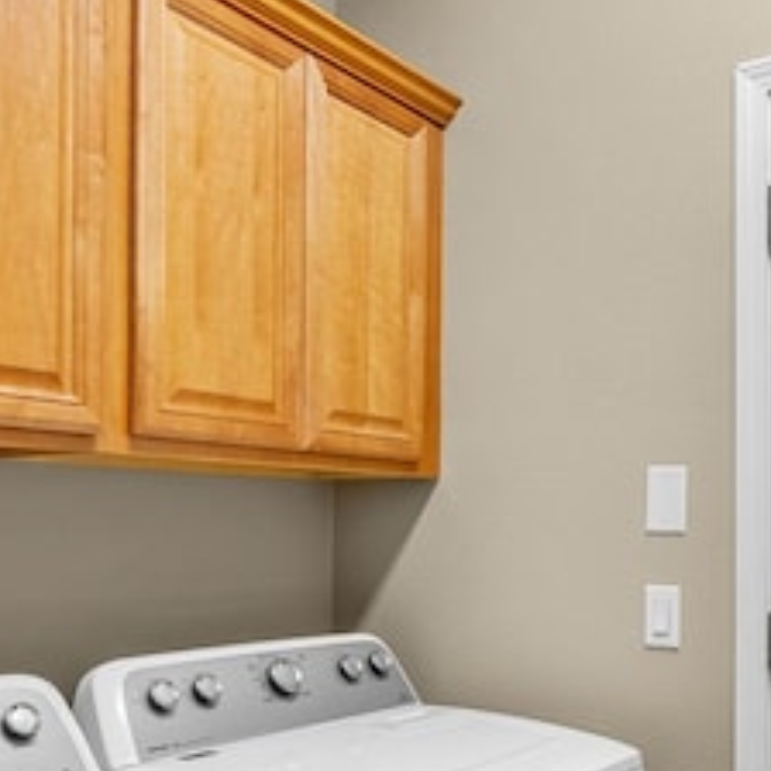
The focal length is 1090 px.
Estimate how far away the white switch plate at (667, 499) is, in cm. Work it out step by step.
Edges: (667, 463), (667, 535)
Actual span ≈ 13.6 cm
Span in pixels = 535 - 463 = 72 px
Depth = focal length × actual span / span in pixels = 1090 × 13.6 / 72 = 205.9 cm
